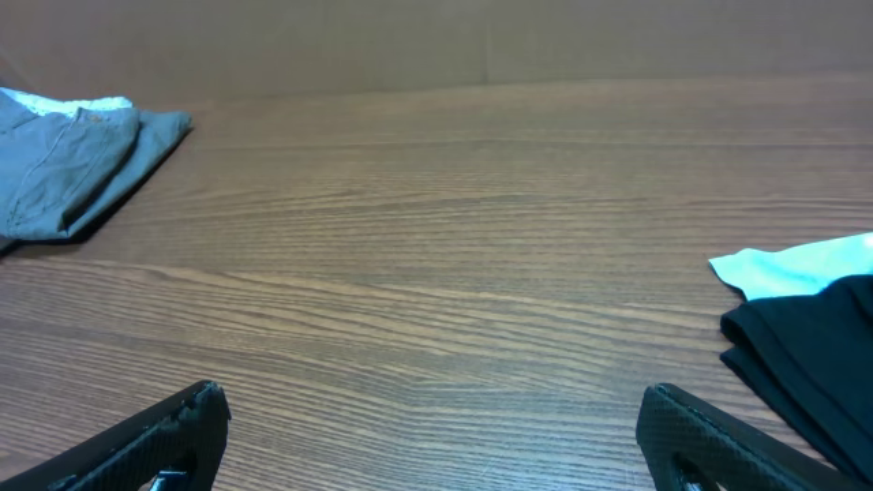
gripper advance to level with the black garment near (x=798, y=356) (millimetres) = 116
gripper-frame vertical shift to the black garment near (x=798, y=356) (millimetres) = down by 80
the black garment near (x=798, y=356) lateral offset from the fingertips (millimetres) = right by 194
